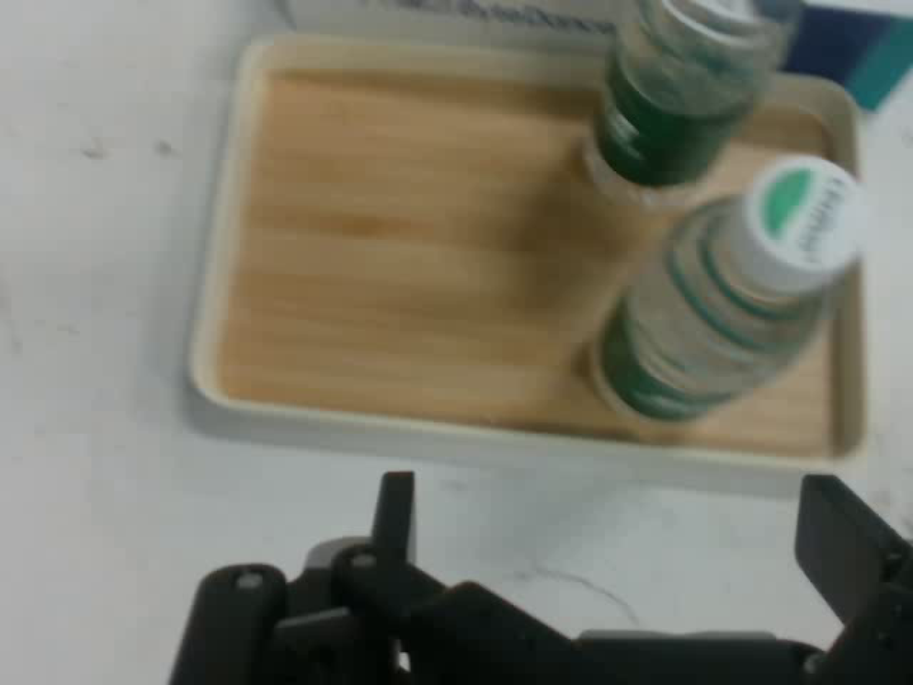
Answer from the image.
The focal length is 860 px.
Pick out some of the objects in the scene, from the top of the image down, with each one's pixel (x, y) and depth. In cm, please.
1. clear plastic water bottle: [682, 76], 32.0 cm
2. wooden tray: [400, 233], 40.7 cm
3. clear plastic water bottle: [741, 286], 26.3 cm

